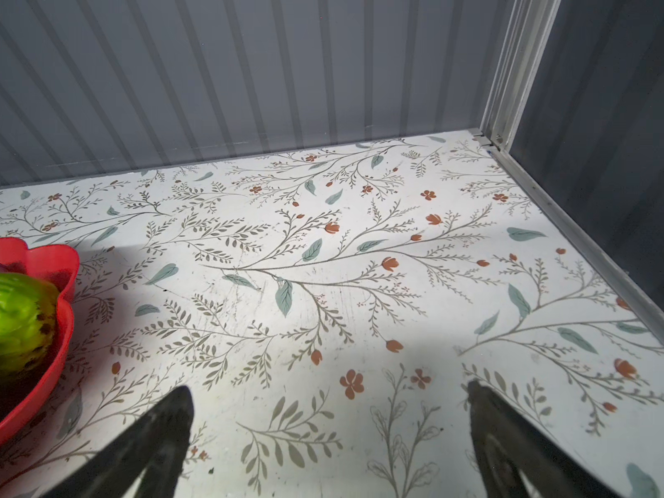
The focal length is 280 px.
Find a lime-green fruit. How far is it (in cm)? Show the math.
Location: (3, 306)
Opposite edges: (3, 273), (3, 377)
Size in pixels = 377 - 273 = 104 px
Actual size ≈ 6.6 cm
Depth = focal length · actual size / size in pixels = 280 · 6.6 / 104 = 17.8 cm
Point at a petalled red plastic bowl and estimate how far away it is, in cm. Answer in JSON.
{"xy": [50, 263], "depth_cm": 23.8}
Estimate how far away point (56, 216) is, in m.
0.363
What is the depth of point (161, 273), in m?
0.277
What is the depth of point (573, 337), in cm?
19.4
